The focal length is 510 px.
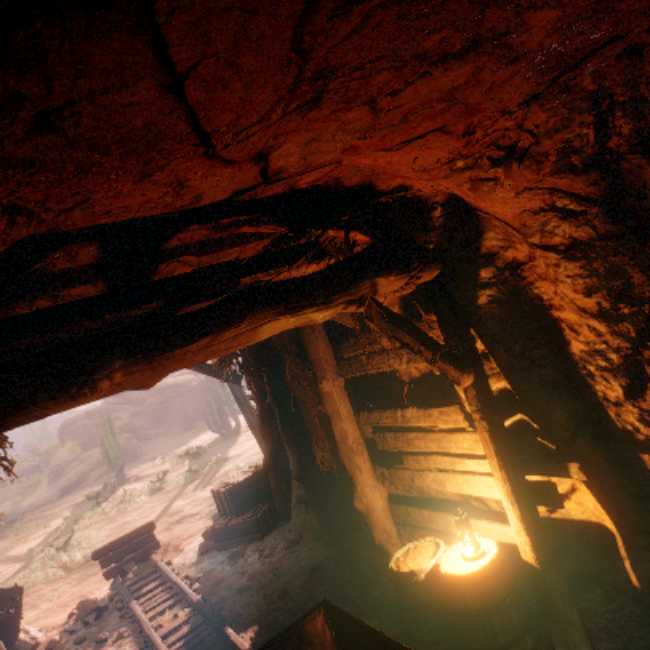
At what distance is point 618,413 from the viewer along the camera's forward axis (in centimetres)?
389

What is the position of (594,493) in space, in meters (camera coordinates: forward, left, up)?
(4.59, -2.52, -1.57)

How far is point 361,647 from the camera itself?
3.86 m

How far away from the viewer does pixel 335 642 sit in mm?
4232

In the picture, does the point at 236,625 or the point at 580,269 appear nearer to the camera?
the point at 580,269

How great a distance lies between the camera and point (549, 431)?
4539 millimetres

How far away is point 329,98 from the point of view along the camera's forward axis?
83.6 inches

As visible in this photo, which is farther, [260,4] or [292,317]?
[292,317]

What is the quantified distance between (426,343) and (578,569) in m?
3.15

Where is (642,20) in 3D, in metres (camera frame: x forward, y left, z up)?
(2.28, -1.55, 1.49)

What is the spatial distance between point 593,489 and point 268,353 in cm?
532

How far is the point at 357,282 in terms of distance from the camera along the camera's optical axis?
148 inches

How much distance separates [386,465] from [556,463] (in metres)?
3.38

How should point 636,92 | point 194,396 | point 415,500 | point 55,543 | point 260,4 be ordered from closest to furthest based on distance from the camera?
point 260,4 < point 636,92 < point 415,500 < point 55,543 < point 194,396

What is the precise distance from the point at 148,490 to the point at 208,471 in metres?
2.61

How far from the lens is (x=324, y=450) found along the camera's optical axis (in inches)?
276

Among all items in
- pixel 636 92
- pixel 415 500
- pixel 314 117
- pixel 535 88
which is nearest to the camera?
pixel 314 117

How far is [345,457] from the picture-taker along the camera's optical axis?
684 cm

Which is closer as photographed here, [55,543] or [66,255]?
[66,255]

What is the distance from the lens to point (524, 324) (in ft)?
13.9

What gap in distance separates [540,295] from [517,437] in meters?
1.40

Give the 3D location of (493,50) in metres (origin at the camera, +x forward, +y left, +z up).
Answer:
(2.11, -0.74, 1.19)

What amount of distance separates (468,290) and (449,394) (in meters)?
1.65
